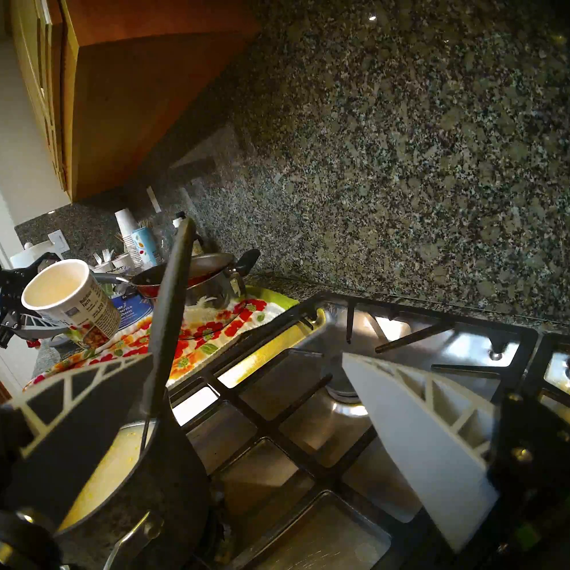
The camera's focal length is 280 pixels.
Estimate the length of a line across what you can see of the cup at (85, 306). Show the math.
True span ≈ 12.1 cm
Edge pixels: (38, 273), (118, 329)
Apparent span = √((118 − 38)² + (329 − 273)²) = 98 px
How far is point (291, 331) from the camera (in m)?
0.43
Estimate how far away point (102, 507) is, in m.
0.12
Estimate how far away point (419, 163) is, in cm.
31.2
